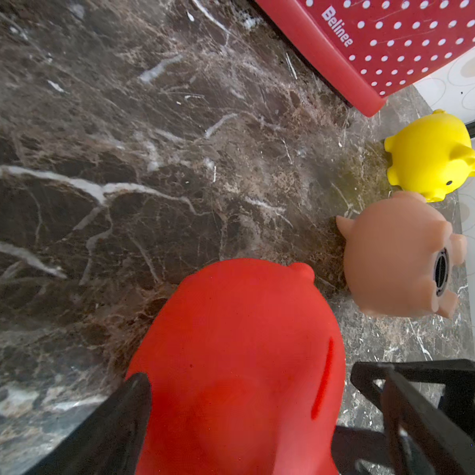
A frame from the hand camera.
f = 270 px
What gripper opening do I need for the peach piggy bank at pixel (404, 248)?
11.7 cm
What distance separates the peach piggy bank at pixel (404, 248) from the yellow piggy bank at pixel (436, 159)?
19.5 cm
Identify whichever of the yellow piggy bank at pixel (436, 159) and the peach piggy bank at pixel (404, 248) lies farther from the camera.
the yellow piggy bank
